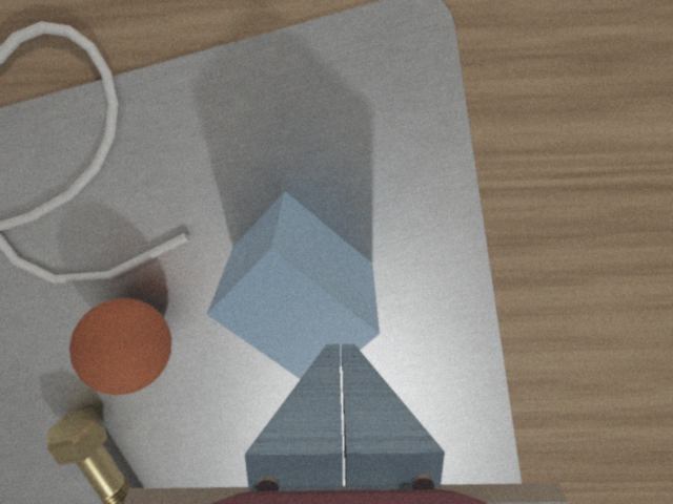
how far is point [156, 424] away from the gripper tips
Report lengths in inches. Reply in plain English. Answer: The Euclidean distance from the gripper fingertips to point [156, 424] is 6.5in.
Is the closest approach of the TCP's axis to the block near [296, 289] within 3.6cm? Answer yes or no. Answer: yes
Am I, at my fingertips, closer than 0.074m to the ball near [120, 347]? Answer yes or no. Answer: no
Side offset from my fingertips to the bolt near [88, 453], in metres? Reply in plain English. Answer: With respect to the gripper tips, the lateral displacement of the bolt near [88, 453] is 0.127m left.
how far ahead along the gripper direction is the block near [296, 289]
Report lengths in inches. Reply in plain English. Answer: Measured along the approach axis, the fingertips are short of the block near [296, 289] by 0.8in.
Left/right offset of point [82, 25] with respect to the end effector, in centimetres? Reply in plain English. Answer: Lining my fingers up with point [82, 25] takes a sideways move of 9.5cm left.
